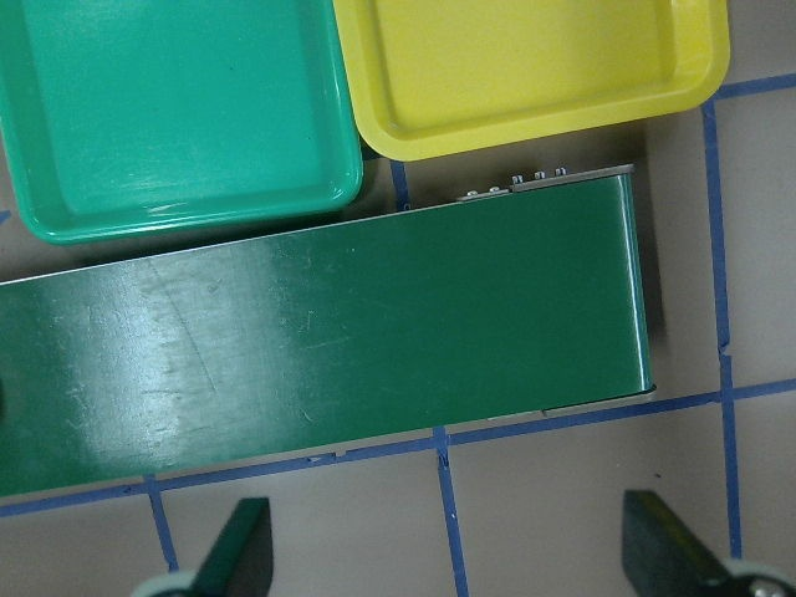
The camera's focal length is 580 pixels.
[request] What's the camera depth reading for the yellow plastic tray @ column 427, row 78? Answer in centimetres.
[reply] 42.5 cm.
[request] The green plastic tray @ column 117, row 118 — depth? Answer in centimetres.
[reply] 42.7 cm.
